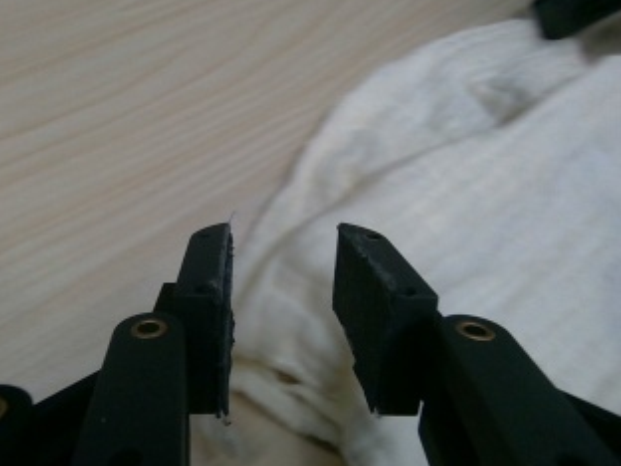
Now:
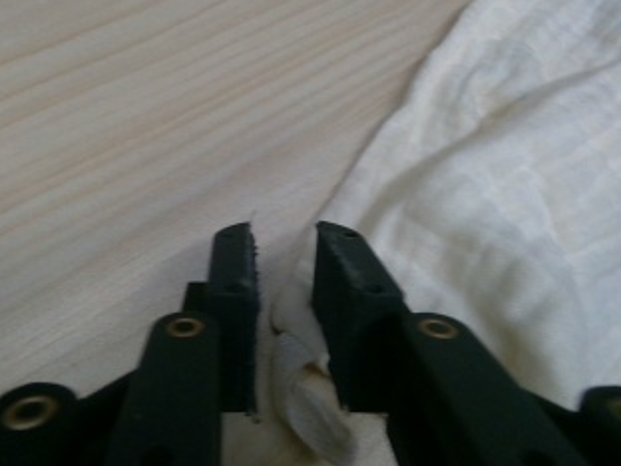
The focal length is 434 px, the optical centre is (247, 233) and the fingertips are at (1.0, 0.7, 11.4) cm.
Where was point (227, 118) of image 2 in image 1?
[168, 184]
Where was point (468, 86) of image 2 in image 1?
[335, 167]
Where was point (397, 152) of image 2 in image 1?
[282, 220]
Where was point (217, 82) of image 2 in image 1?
[162, 156]
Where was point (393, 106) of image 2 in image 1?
[279, 184]
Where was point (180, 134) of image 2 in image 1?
[134, 194]
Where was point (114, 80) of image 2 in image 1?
[85, 153]
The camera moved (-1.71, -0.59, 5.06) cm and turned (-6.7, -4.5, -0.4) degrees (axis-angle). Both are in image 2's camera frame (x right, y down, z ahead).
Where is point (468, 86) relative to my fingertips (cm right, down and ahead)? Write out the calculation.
In image 1: (335, 167)
Lens distortion: small
Without the rotation = (335, 167) rotated by (6.7, 4.5, 0.4) degrees = (375, 113)
Shift in x = 375 − 468 = -93 px
Pixels from centre = 375 − 247 = 128 px
Depth = (focal length × move right − pixels from centre × move ahead) ÷ shift = (434 × (-1.71) − 128 × 5.06) ÷ (-93) = (-742.14 − 647.68) ÷ (-93) = -1389.82 ÷ (-93) = 14.9 cm
Right of the camera = (x − centre x) × depth ÷ focal length = (468 − 247) × 14.9 ÷ 434 = 7.6 cm
Down from the camera = (y − centre y) × depth ÷ focal length = (86 − 233) × 14.9 ÷ 434 = -5.0 cm
Offset = (right, down, depth) − fingertips = (7.6, -5.0, 14.9) − (1.0, 0.7, 11.4) = (6.6, -5.7, 3.5) cm
Is that point where the fingertips would close? no
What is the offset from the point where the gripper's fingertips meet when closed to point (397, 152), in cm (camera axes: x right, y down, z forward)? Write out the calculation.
In image 1: (282, 220)
Lens distortion: small
Without the rotation = (282, 220) rotated by (6.7, 4.5, 0.4) degrees = (317, 169)
Shift in x = 317 − 397 = -80 px
Pixels from centre = 317 − 247 = 70 px
Depth = (focal length × move right − pixels from centre × move ahead) ÷ shift = (434 × (-1.71) − 70 × 5.06) ÷ (-80) = (-742.14 − 354.2) ÷ (-80) = -1096.34 ÷ (-80) = 13.7 cm
Right of the camera = (x − centre x) × depth ÷ focal length = (397 − 247) × 13.7 ÷ 434 = 4.7 cm
Down from the camera = (y − centre y) × depth ÷ focal length = (152 − 233) × 13.7 ÷ 434 = -2.6 cm
Offset = (right, down, depth) − fingertips = (4.7, -2.6, 13.7) − (1.0, 0.7, 11.4) = (3.7, -3.3, 2.3) cm
Is that point where the fingertips would close? no
